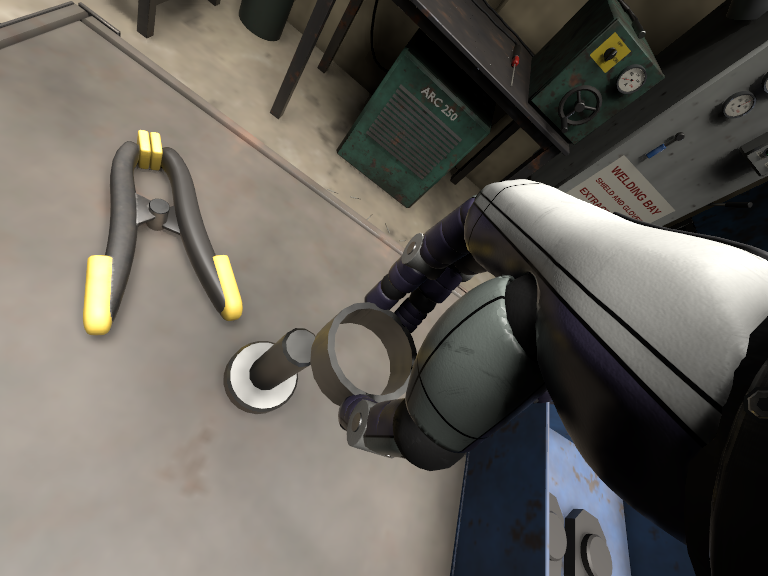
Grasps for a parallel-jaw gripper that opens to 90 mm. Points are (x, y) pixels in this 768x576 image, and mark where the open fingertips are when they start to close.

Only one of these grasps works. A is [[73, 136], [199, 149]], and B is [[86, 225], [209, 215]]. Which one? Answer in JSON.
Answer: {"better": "B", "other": "off_balance"}

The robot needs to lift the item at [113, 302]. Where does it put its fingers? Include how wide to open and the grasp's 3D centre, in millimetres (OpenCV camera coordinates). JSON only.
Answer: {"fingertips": [[87, 230], [216, 233]], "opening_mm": 82, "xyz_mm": [-169, -42, 274]}

